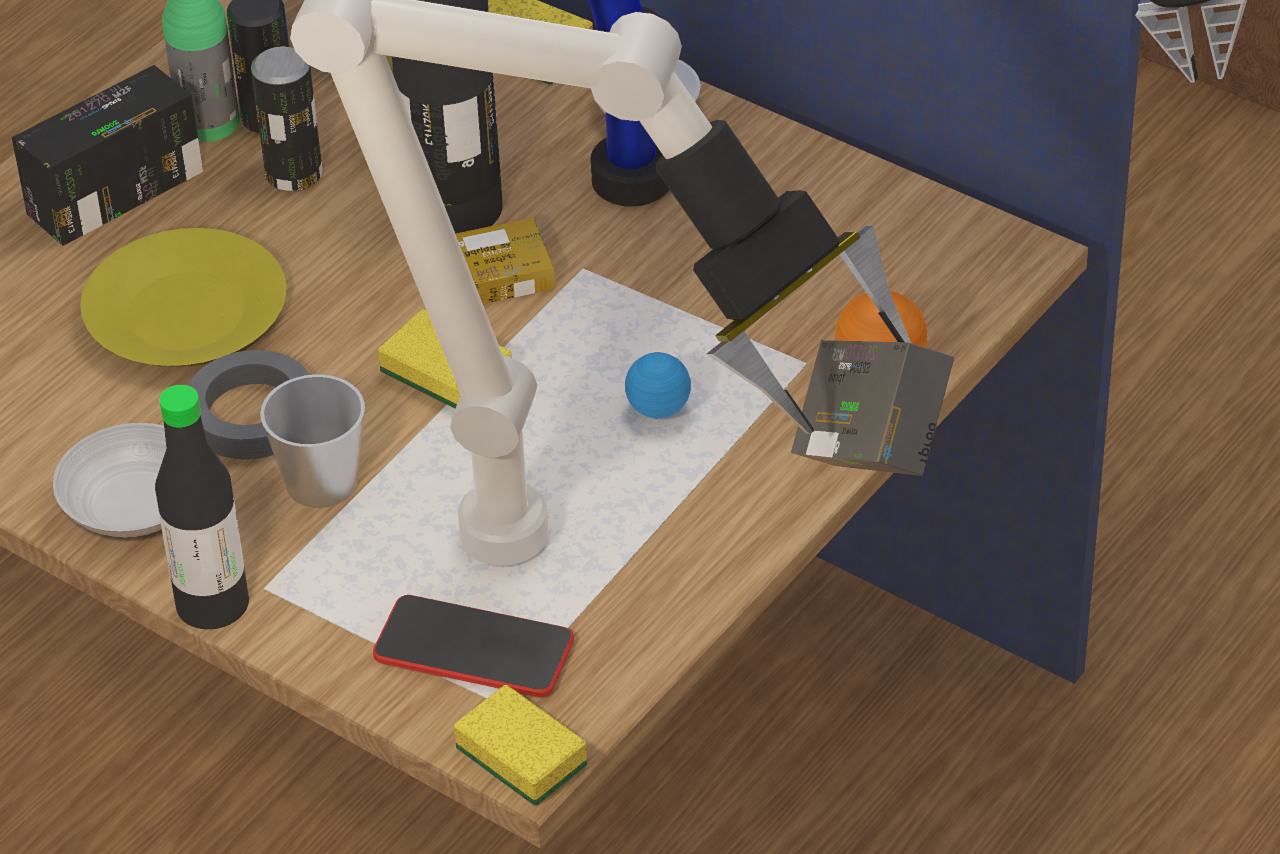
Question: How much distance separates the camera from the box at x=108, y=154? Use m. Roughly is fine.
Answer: 3.2

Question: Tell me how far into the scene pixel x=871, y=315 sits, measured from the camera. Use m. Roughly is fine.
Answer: 3.0

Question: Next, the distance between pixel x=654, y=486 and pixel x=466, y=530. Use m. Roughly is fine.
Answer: 0.2

